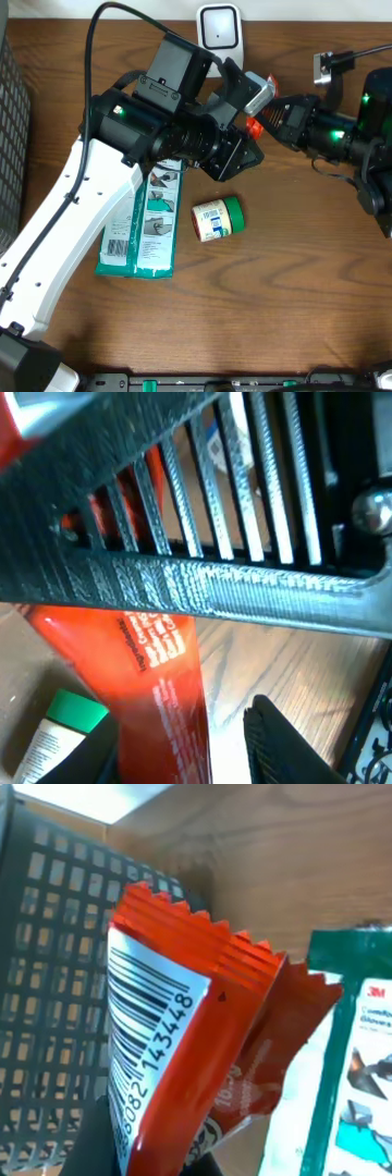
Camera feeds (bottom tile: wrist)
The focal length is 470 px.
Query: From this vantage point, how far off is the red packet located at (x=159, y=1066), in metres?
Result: It's roughly 0.070 m from the lens.
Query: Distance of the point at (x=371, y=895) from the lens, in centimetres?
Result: Roughly 41.3 cm.
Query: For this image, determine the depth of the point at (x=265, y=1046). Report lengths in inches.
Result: It's about 3.1 in away.
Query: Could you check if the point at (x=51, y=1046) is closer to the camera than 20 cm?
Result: no
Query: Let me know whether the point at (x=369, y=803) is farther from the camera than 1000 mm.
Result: no
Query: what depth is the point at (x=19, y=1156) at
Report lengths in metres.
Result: 0.443 m.
